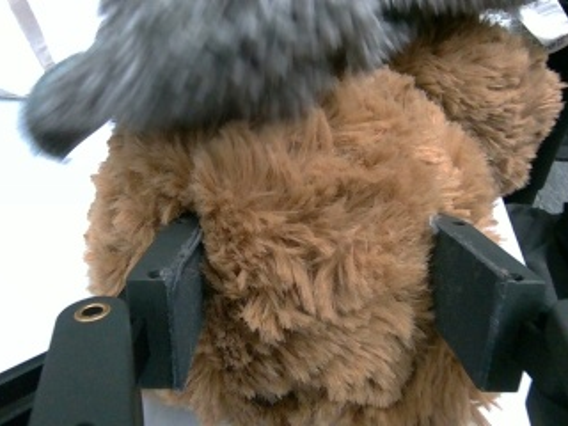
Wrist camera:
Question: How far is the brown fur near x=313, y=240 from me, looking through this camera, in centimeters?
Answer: 8.2 centimeters

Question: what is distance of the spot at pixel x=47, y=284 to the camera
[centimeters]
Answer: 19.7 centimeters

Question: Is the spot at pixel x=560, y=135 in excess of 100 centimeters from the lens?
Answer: no

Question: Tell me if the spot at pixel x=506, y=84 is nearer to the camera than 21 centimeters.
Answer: yes

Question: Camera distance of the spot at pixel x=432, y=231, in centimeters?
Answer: 9.0 centimeters

